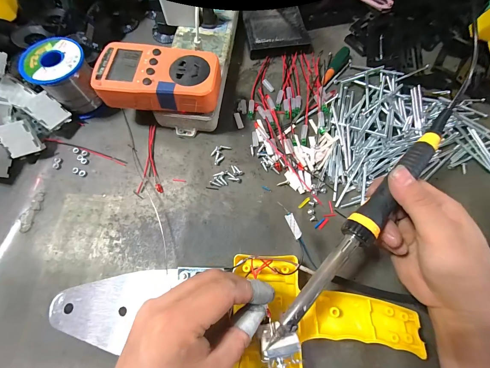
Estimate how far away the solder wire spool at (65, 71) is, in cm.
28.5
